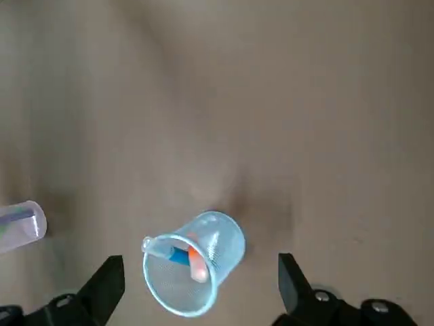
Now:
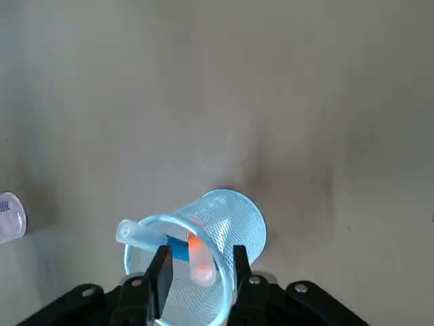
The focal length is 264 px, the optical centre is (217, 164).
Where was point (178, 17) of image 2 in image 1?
[184, 78]
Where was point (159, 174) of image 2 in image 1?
[165, 195]
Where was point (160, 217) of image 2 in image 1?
[170, 236]
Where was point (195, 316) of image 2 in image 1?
[192, 304]
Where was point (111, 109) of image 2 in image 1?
[127, 141]
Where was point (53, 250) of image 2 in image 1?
[70, 251]
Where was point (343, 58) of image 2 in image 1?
[301, 124]
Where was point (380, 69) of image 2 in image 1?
[325, 135]
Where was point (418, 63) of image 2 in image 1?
[348, 135]
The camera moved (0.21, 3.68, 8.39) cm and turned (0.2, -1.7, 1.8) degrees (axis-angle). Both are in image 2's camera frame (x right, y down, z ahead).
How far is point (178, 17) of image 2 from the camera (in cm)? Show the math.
Match in image 1: (184, 78)
Lens distortion: small
With the camera's turn undone = (184, 78) rotated by (-0.2, 1.7, -1.8) degrees = (189, 80)
Disparity in y = 80 - 17 = 63 px
Pixels from centre = 80 - 164 = -84 px
Depth = (focal length × move down - pixels from centre × move ahead) / disparity = (264 × 3.68 - (-84) × 8.39) / 63 = (971.52 - (-704.76)) / 63 = 1676.28 / 63 = 26.6 cm
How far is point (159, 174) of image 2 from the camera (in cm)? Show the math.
Match in image 1: (165, 195)
Lens distortion: small
With the camera's turn undone = (165, 195) rotated by (-0.2, 1.7, -1.8) degrees = (174, 197)
Disparity in y = 197 - 174 = 23 px
Pixels from centre = 197 - 164 = 33 px
Depth = (focal length × move down - pixels from centre × move ahead) / disparity = (264 × 3.68 - 33 × 8.39) / 23 = (971.52 - 276.87) / 23 = 694.65 / 23 = 30.2 cm
